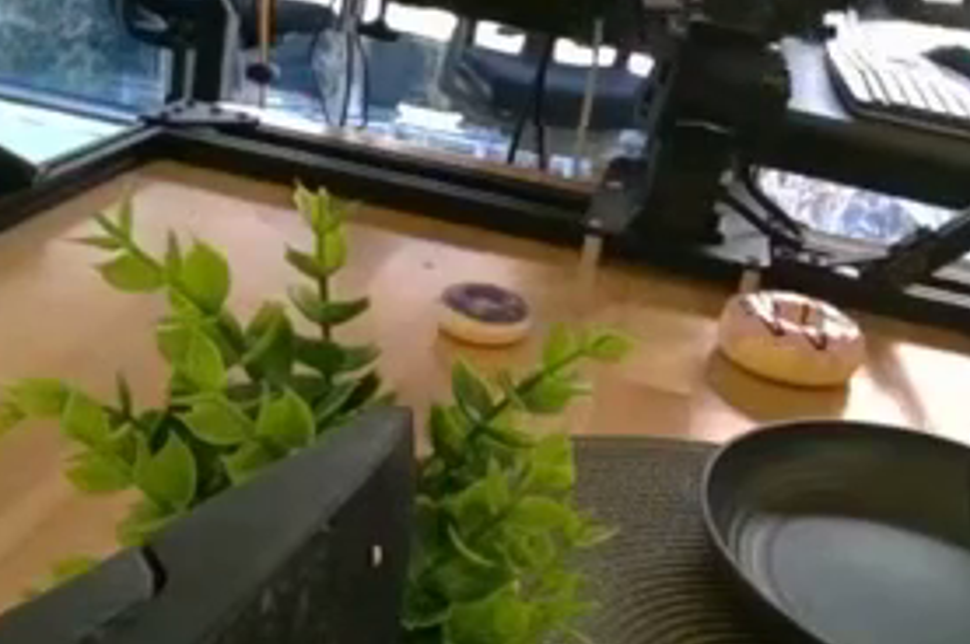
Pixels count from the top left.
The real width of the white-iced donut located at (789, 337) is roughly 3.2 inches.
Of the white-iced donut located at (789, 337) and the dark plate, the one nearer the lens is the dark plate.
